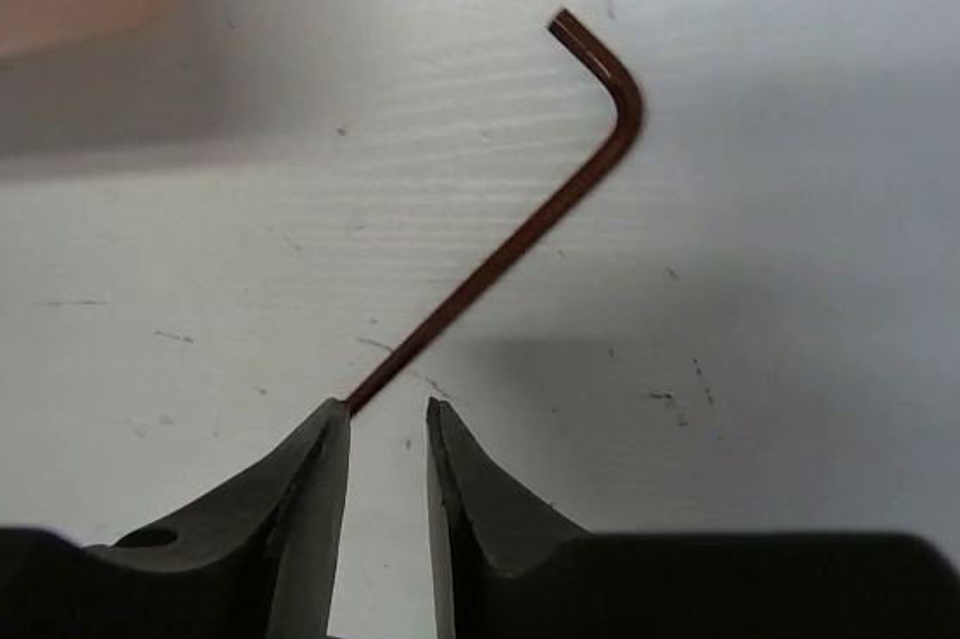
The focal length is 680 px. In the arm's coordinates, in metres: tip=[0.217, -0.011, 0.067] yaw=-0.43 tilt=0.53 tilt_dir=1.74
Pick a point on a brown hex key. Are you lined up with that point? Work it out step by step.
Brown hex key: at (574, 35)
Going straight down, the gripper lands at: (457, 311)
Gap right in the image: about 0.026 m
Gap up in the image: about 0.076 m
Image right, in the arm's axes = (cos(yaw), sin(yaw)) = (cos(-0.43), sin(-0.43)) = (0.909, -0.417)
Image up, in the arm's axes = (-sin(yaw), cos(yaw)) = (0.417, 0.909)
Move = gap right * image right + gap up * image up = 0.026 * (0.909, -0.417) + 0.076 * (0.417, 0.909) = (0.055, 0.058) m
Goal = tip + move = (0.217, -0.011) + (0.055, 0.058) = (0.272, 0.047) m
Length of the move = sqrt(0.055^2 + 0.058^2) = 0.080 m
Lined up (within 0.02 m)? 0.080 >= 0.02, so no
